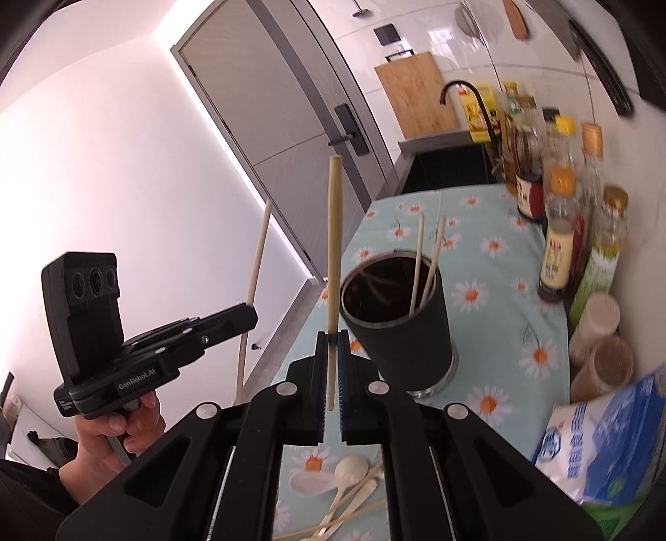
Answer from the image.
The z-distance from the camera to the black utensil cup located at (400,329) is 21.1cm.
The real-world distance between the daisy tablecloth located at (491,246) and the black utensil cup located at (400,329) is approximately 34.4cm.
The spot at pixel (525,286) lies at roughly 32.6cm from the camera.
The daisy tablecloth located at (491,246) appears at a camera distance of 42.1cm.
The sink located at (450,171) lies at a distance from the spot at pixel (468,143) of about 15.6cm.
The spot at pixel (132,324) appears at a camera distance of 102.4cm.
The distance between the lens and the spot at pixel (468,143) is 83.3cm.
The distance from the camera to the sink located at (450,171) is 93.9cm.
